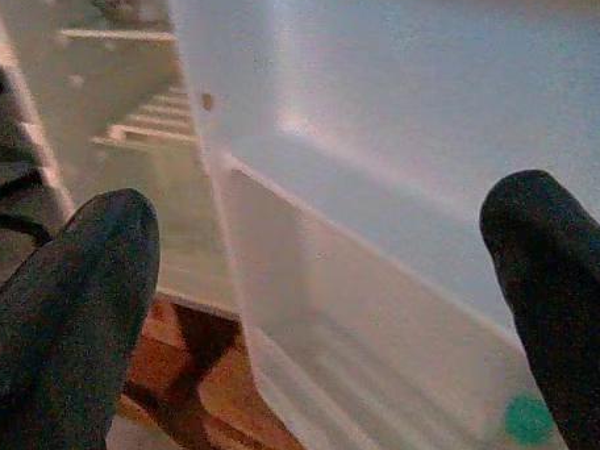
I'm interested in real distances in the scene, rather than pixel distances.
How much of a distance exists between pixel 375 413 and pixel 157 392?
1.667ft

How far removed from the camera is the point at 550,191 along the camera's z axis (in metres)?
0.092

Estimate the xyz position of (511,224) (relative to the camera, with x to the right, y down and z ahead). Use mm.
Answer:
(37, 0, 93)

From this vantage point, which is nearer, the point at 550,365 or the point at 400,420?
the point at 550,365

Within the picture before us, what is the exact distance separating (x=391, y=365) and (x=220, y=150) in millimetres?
263

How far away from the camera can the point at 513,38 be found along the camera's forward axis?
24.7cm

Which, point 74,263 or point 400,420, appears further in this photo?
point 400,420

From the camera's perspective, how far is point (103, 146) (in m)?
0.839

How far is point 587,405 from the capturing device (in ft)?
0.245

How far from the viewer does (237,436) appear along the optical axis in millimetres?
757

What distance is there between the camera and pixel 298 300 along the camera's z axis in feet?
1.897

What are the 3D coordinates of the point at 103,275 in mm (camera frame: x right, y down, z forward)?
(-28, 7, 76)

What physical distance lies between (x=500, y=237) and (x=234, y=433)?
729mm

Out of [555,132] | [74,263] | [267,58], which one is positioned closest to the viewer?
[74,263]

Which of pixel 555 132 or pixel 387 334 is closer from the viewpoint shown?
pixel 555 132

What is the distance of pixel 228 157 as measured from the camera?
1.438ft

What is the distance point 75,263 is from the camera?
7.3cm

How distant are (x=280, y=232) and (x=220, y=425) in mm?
389

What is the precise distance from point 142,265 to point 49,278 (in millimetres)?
23

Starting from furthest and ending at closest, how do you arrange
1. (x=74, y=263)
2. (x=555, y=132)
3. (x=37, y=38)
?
(x=37, y=38) → (x=555, y=132) → (x=74, y=263)

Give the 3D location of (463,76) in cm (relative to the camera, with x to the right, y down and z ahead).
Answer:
(8.8, -8.0, 28.3)

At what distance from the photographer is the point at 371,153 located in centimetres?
38.1
